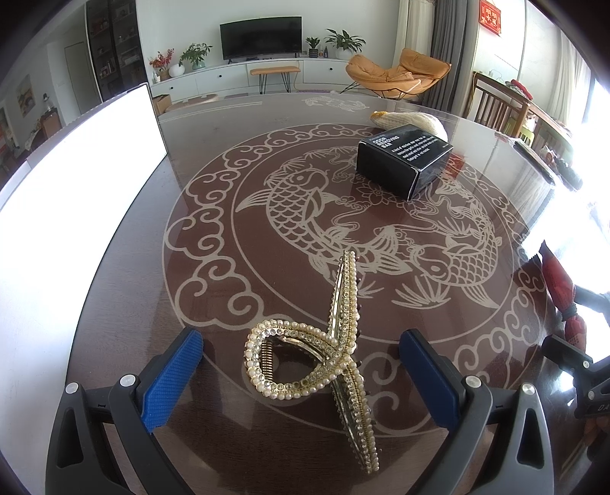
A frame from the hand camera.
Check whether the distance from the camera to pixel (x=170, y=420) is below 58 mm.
no

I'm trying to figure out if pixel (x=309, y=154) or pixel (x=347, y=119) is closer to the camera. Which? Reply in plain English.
The nearer to the camera, of pixel (x=309, y=154) and pixel (x=347, y=119), is pixel (x=309, y=154).

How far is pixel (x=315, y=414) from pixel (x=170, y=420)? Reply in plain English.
Pixel (x=170, y=420) lies at a distance from pixel (x=315, y=414) of about 75 mm.

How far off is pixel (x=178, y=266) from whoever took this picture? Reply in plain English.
The depth of pixel (x=178, y=266) is 142 mm.

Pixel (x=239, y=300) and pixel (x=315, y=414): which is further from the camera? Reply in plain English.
Of pixel (x=239, y=300) and pixel (x=315, y=414), the one farther from the camera is pixel (x=239, y=300).

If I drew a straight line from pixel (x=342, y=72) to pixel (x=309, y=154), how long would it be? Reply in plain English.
The distance of pixel (x=342, y=72) from pixel (x=309, y=154) is about 2648 mm.

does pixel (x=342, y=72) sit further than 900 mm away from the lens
yes

